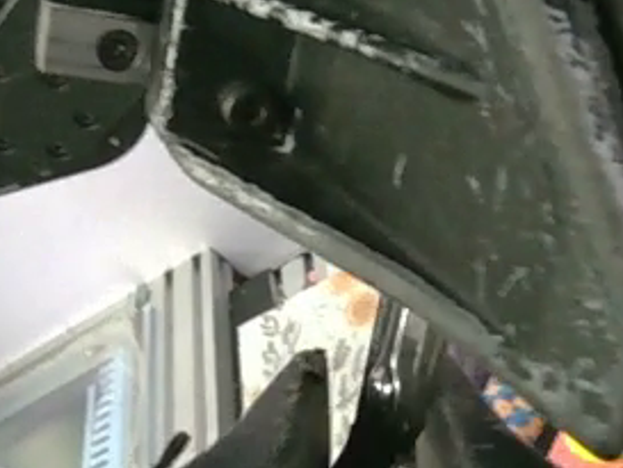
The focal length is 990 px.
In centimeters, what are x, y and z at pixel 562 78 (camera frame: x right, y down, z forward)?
(2.2, -1.3, 8.4)

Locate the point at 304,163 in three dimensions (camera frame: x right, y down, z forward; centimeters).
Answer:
(-0.1, -0.9, 12.7)

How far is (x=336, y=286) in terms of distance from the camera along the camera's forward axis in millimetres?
709

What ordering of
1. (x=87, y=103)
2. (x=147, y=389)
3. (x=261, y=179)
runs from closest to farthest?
(x=261, y=179)
(x=87, y=103)
(x=147, y=389)

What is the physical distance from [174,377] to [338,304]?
0.147m

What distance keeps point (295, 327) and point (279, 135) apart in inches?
23.07

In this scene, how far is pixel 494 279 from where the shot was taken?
0.301ft

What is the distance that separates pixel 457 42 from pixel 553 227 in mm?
26

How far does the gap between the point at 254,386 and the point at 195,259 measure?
0.533ft

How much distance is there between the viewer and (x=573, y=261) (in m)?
0.082

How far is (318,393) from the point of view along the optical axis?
0.121m

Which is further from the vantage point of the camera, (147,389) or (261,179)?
(147,389)

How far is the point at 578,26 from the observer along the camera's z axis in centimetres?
8.7

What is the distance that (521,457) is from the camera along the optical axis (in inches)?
3.86

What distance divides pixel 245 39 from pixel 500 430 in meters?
0.062

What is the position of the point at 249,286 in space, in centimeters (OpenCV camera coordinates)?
(-4.8, 4.2, 79.5)

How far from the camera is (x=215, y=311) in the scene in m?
0.778

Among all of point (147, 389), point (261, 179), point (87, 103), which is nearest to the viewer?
point (261, 179)

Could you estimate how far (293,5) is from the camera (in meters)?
0.122

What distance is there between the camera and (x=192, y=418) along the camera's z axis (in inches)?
28.28

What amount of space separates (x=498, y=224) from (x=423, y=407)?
0.042m
